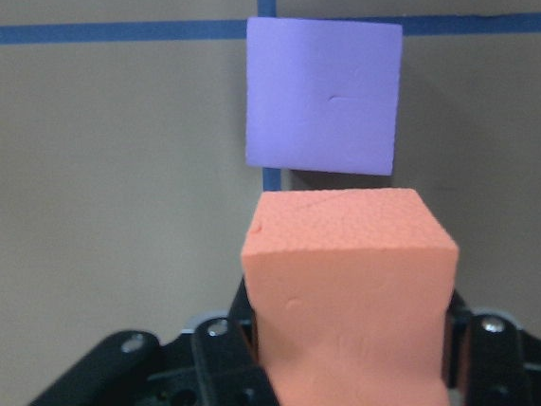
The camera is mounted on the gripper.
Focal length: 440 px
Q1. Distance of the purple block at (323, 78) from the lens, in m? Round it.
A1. approximately 0.17 meters

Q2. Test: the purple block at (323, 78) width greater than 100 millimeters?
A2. no

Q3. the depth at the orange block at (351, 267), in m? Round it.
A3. approximately 0.12 meters

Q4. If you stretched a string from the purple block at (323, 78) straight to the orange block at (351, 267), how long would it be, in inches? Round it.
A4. approximately 3 inches

